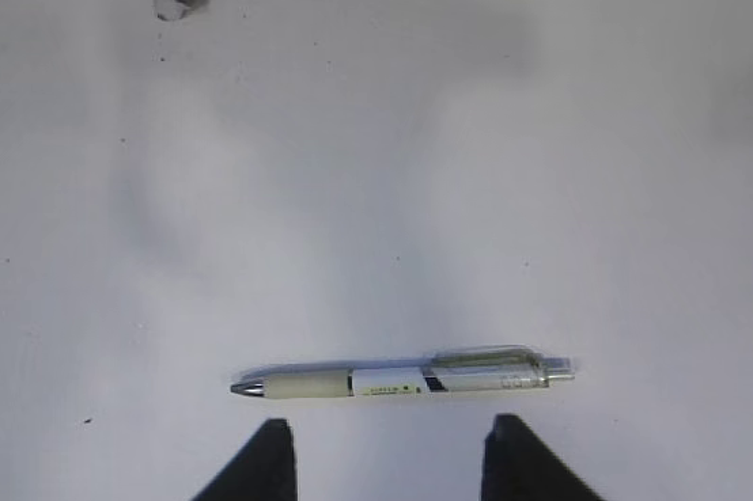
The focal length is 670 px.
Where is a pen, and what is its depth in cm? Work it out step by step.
Location: (481, 369)
Endpoints: (236, 383), (572, 366)
Size in pixels = sqrt((572 - 236)^2 + (383 - 366)^2) = 336 px
True size ≈ 14.7 cm
Depth = focal length * true size / size in pixels = 670 * 14.7 / 336 = 29.3 cm
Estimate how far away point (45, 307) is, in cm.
30.6
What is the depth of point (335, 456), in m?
0.31
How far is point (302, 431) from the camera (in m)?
0.30
